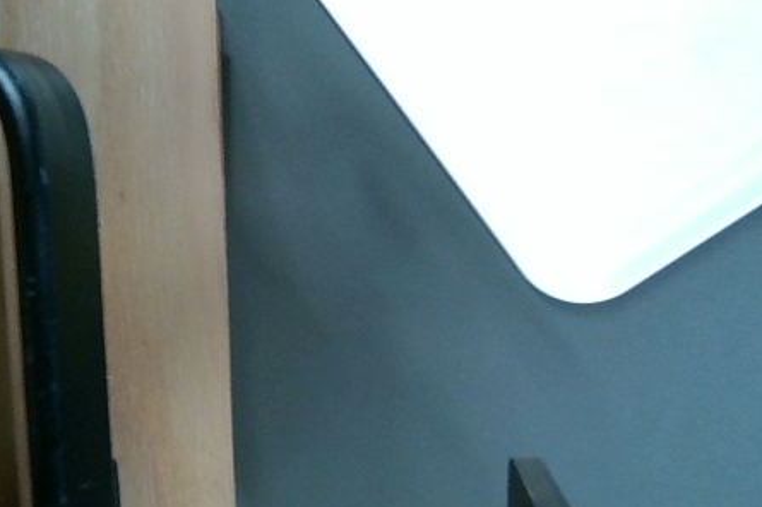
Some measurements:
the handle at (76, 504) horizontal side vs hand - Left
